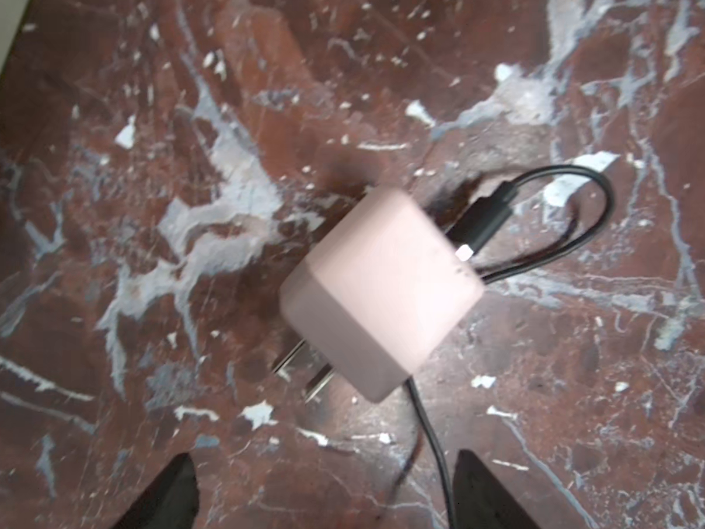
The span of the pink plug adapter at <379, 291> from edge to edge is 0.043 metres.
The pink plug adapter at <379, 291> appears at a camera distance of 0.108 metres.
